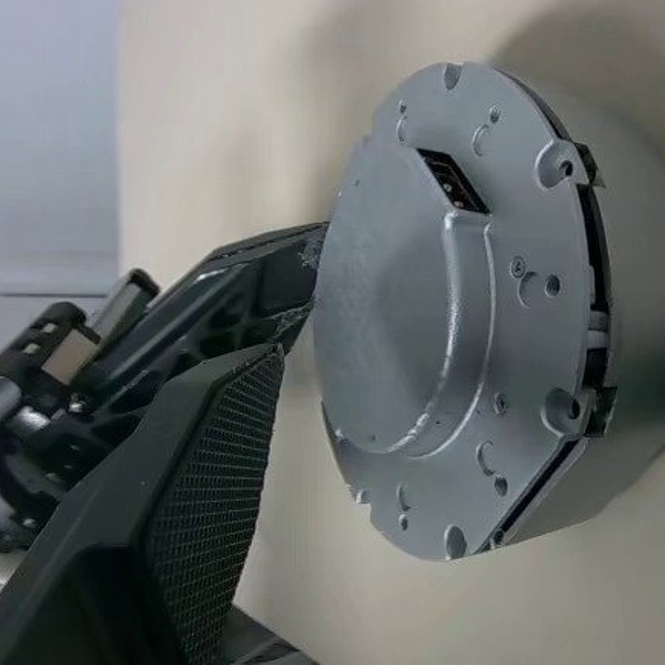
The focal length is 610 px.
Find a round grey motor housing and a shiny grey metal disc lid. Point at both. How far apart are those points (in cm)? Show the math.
Round grey motor housing: pixel (635, 312), depth ≈ 8.1 cm
Shiny grey metal disc lid: pixel (446, 312), depth ≈ 8.9 cm
Gap in the image plane ≈ 2.5 cm
Depth gap = 8.9 − 8.1 = 0.8 cm
Total distance = √(gap in the image plane² + depth gap²) = √(2.5² + 0.8²) = 2.6 cm
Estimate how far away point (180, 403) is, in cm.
7.3
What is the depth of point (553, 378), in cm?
8.0
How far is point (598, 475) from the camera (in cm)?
9.0
